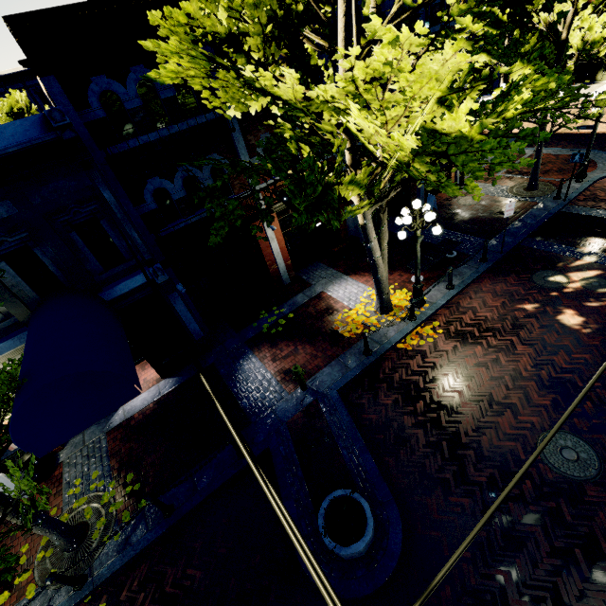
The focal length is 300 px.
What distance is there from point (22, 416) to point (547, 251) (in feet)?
50.2

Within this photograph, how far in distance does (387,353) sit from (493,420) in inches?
123

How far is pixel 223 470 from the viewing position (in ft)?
24.8

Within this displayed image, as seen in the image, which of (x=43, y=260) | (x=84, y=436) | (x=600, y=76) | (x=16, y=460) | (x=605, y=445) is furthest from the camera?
(x=600, y=76)

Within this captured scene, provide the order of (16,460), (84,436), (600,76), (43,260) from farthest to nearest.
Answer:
(600,76) > (84,436) > (16,460) > (43,260)

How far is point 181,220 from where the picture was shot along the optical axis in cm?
999

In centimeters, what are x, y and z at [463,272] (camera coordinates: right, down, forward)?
(586, -112, 1106)

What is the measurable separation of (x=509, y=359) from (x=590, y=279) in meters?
4.37

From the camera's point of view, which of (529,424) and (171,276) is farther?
(171,276)

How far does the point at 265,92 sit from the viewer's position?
198 inches

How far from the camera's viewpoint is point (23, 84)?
31688mm

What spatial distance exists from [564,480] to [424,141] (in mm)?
6941

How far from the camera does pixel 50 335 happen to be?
623 cm

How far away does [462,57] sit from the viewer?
11.8ft

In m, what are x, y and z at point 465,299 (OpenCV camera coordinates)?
(5.46, -0.11, 10.20)

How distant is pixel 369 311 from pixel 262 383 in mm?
4376

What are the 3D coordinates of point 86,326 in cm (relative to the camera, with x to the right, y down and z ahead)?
(-473, 51, 662)

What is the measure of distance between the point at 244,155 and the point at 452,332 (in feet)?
28.8

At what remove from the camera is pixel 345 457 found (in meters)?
7.08

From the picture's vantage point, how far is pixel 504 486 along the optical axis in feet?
19.9

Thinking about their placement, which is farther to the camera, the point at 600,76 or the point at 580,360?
the point at 600,76

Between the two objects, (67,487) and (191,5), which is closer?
(191,5)

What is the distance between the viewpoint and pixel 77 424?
5.61 m
